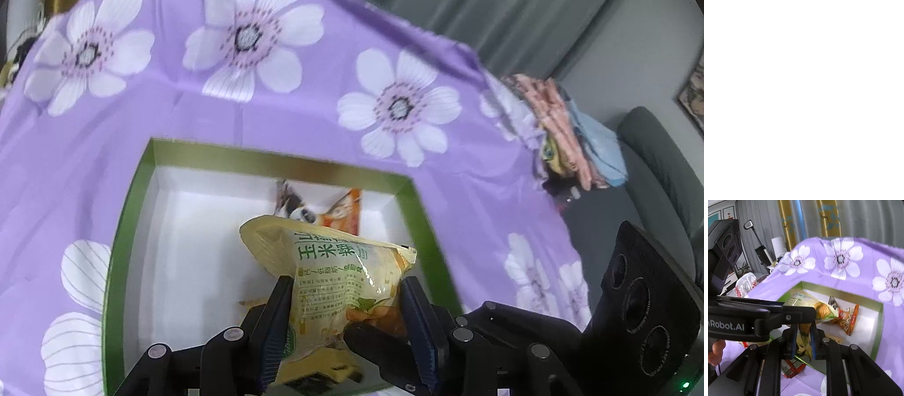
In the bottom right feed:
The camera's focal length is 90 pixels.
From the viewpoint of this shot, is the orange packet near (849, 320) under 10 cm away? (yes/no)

No.

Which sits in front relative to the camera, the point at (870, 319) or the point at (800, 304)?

point at (800, 304)

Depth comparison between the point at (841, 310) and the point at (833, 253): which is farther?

point at (833, 253)

